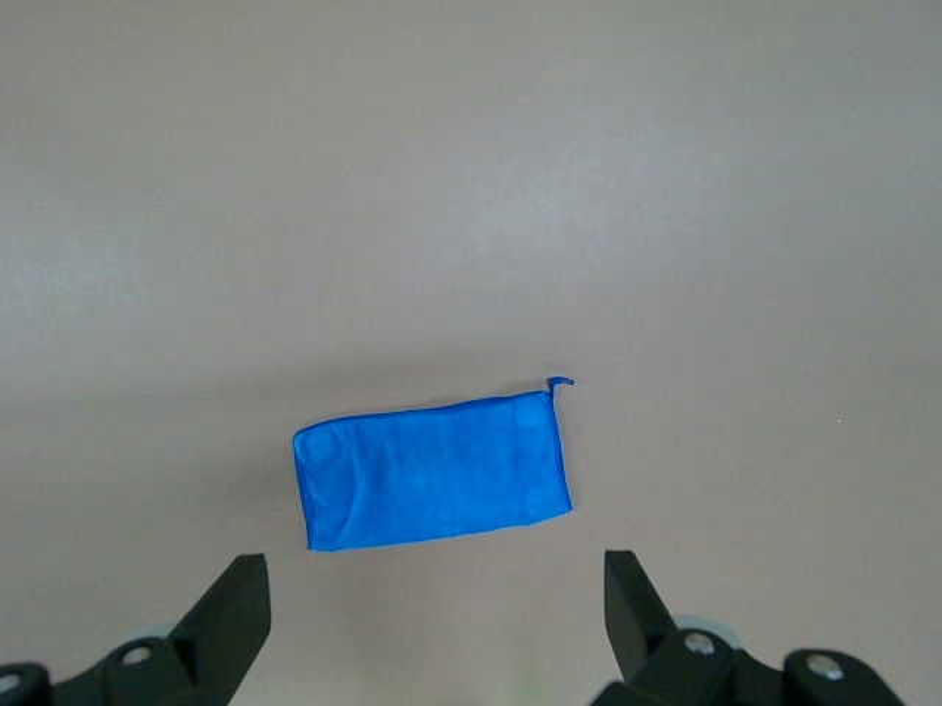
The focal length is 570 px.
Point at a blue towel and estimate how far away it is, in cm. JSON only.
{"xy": [473, 466], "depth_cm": 62.4}
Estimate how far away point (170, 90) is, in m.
0.57
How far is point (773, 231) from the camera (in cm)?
58.6
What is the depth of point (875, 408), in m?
0.61
